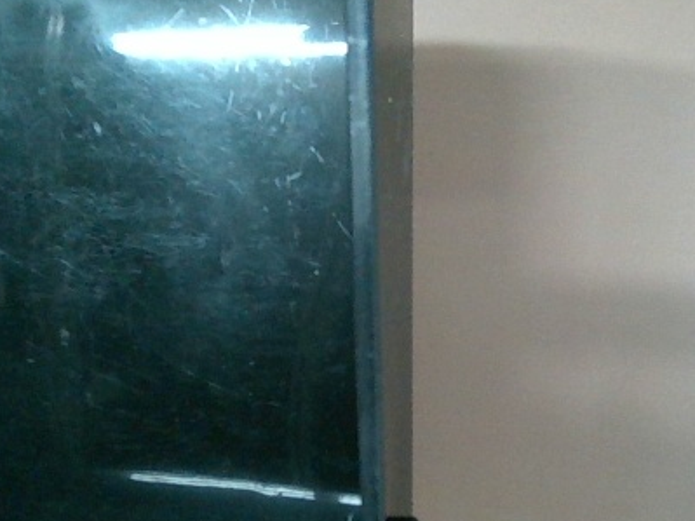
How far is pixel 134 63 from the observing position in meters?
0.210

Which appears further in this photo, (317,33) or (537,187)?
(537,187)

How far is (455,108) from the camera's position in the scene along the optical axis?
0.307 m

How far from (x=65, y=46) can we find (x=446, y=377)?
20.6 cm

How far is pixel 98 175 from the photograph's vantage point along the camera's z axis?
0.220 metres

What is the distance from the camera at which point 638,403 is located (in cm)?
30.3

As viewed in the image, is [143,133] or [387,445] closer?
[387,445]

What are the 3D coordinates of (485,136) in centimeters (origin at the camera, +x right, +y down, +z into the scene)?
(6.3, -5.6, 30.5)

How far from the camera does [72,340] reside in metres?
0.233

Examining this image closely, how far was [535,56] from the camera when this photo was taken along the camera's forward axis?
297 mm

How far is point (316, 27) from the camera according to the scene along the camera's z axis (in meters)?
0.196

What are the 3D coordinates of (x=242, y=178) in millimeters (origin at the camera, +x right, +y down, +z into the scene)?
(-30, -24, 209)

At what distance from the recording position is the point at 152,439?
23.2 centimetres

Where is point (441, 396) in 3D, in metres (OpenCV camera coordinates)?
(0.046, 0.066, 0.322)

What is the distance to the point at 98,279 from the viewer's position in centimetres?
22.6

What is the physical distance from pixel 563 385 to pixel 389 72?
0.228m

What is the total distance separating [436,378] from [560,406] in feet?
0.201

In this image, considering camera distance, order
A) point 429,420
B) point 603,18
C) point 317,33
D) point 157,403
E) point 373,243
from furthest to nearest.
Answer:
point 429,420, point 603,18, point 157,403, point 317,33, point 373,243

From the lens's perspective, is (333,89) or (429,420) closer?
(333,89)

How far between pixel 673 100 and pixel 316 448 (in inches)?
8.43

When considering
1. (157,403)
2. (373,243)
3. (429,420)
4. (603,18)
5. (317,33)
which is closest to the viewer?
(373,243)

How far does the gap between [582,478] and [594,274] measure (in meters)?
0.101

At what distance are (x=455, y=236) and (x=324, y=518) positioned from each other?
0.145 meters
